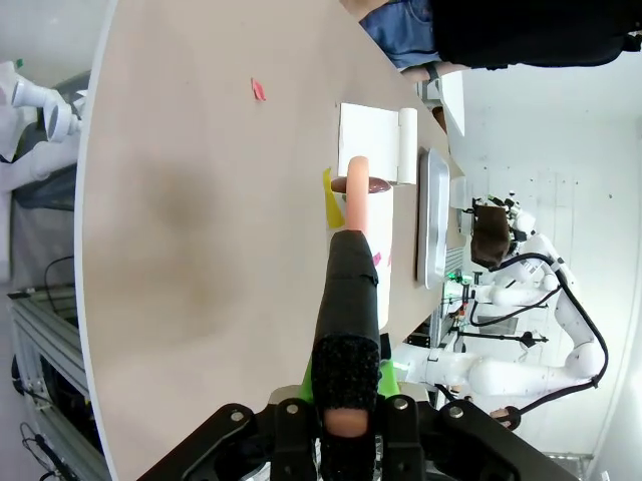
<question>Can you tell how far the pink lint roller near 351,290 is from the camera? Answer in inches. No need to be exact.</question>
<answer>Its depth is about 5 inches.</answer>
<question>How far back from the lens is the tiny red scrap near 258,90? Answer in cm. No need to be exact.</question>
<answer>Maybe 32 centimetres.</answer>
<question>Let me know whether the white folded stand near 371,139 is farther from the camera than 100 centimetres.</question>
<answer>nope</answer>
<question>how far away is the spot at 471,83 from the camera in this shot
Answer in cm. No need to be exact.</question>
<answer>It's about 377 centimetres away.</answer>
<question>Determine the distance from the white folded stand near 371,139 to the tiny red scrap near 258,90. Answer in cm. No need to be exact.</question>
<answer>approx 21 centimetres</answer>
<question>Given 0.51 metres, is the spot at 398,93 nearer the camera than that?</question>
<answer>nope</answer>
